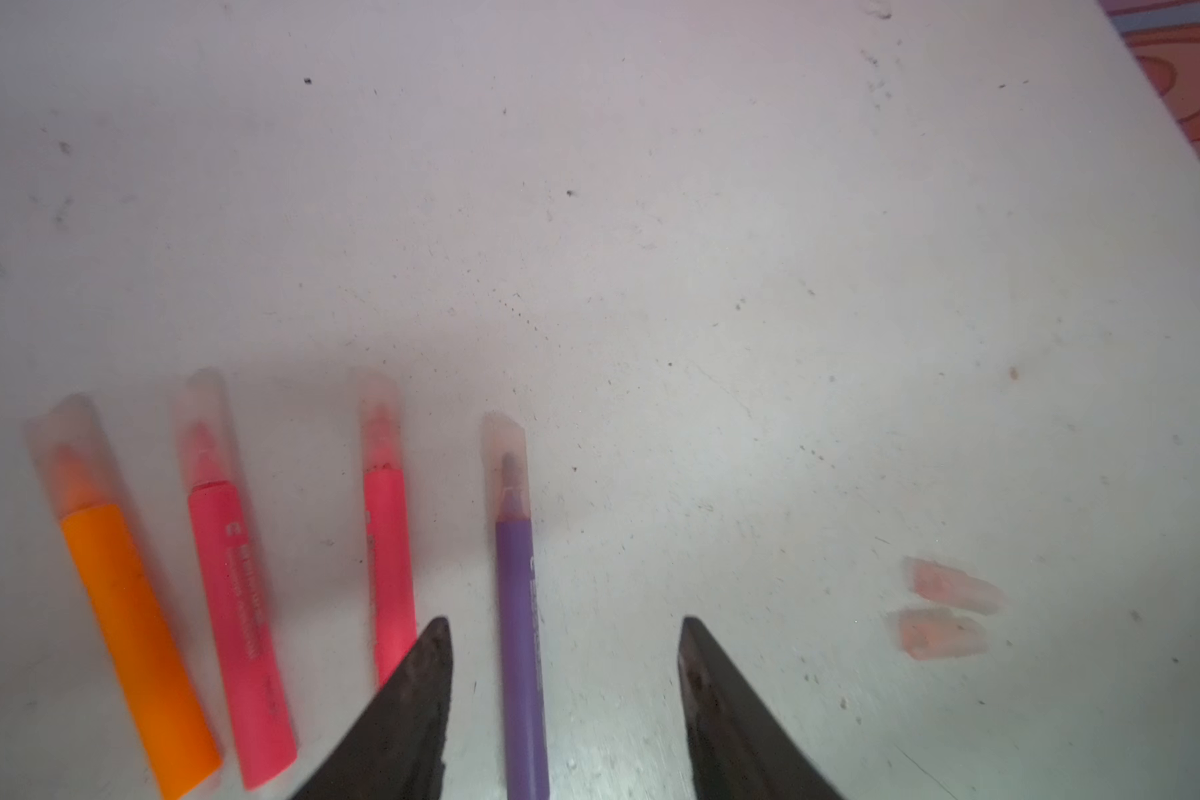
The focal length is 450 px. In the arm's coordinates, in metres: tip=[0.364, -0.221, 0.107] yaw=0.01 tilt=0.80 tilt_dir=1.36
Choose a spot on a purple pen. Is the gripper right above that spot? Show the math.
Purple pen: pixel (521, 644)
Where the gripper would land: (512, 600)
Error right in the picture: about 0.004 m
Error up in the picture: about -0.015 m
Picture right, in the arm's axes = (cos(yaw), sin(yaw)) = (cos(0.01), sin(0.01)) = (1.000, 0.010)
Picture up, in the arm's axes = (-sin(yaw), cos(yaw)) = (-0.010, 1.000)
Move = error right * picture right + error up * picture up = 0.004 * (1.000, 0.010) + (-0.015) * (-0.010, 1.000) = (0.004, -0.015) m
Target = tip + move = (0.364, -0.221) + (0.004, -0.015) = (0.368, -0.236) m
Length of the move = sqrt(0.004^2 + (-0.015)^2) = 0.016 m
Lined up (within 0.02 m)? 0.016 < 0.02, so yes
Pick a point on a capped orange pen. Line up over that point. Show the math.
Capped orange pen: pixel (127, 624)
Where the gripper would land: (512, 600)
Error right in the picture: about -0.127 m
Error up in the picture: about -0.004 m
Picture right, in the arm's axes = (cos(yaw), sin(yaw)) = (cos(0.01), sin(0.01)) = (1.000, 0.010)
Picture up, in the arm's axes = (-sin(yaw), cos(yaw)) = (-0.010, 1.000)
Move = error right * picture right + error up * picture up = -0.127 * (1.000, 0.010) + (-0.004) * (-0.010, 1.000) = (-0.127, -0.005) m
Target = tip + move = (0.364, -0.221) + (-0.127, -0.005) = (0.237, -0.226) m
Length of the move = sqrt((-0.127)^2 + (-0.005)^2) = 0.127 m
Already lined up (within 0.02 m)? 0.127 >= 0.02, so no
